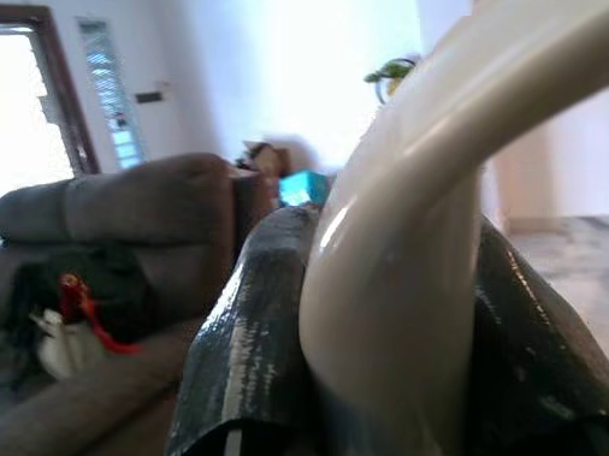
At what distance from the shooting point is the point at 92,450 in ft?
2.791

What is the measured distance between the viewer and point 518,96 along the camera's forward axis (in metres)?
0.061

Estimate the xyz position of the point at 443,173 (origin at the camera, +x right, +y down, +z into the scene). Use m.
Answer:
(0.019, -0.008, 0.067)

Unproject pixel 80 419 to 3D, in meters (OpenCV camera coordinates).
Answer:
(-0.382, 0.326, 0.840)

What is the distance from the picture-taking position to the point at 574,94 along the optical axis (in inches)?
2.49

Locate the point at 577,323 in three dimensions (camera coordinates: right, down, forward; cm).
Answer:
(4.0, 1.4, 7.0)

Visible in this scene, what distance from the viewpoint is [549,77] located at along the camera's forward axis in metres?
0.060

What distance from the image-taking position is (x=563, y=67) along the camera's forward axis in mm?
58

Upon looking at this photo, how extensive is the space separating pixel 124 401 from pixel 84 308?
191mm

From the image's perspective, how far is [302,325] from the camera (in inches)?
2.39

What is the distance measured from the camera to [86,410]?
85.1 cm

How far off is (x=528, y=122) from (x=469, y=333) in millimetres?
30

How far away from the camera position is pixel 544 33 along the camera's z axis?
0.177 ft

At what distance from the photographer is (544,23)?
0.054 metres
